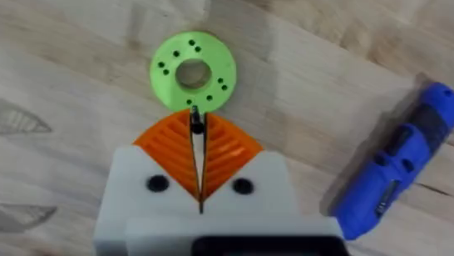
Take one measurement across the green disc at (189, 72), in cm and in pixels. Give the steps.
Physical size ≈ 8.7 cm
Edges: (150, 72), (235, 72)
Apparent size = 235 − 150 = 85 px
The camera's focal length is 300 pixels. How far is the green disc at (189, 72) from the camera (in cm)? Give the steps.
Depth = focal length × physical size ÷ apparent size = 300 × 8.7 ÷ 85 = 30.7 cm
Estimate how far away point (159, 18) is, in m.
0.31
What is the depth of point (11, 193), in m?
0.38
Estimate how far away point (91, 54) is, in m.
0.32
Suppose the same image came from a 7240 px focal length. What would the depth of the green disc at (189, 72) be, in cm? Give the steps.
Depth = focal length × physical size ÷ apparent size = 7240 × 8.7 ÷ 85 = 741.0 cm
